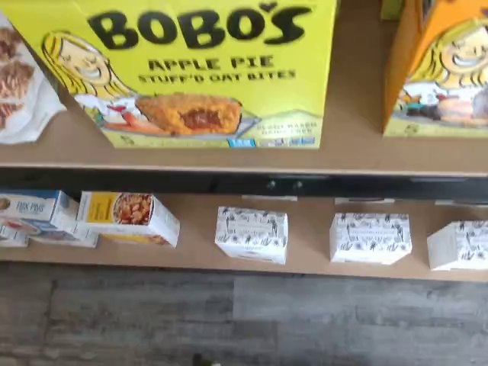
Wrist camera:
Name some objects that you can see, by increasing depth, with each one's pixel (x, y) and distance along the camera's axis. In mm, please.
yellow snack box: [149, 73]; 249 mm
yellow snack box: [437, 75]; 250 mm
white snack bag: [28, 101]; 329 mm
white patterned box: [460, 245]; 755 mm
white patterned box: [378, 239]; 770 mm
white patterned box: [241, 233]; 799 mm
white yellow food box: [128, 217]; 813 mm
white yellow food box: [45, 216]; 823 mm
white yellow food box: [9, 238]; 943 mm

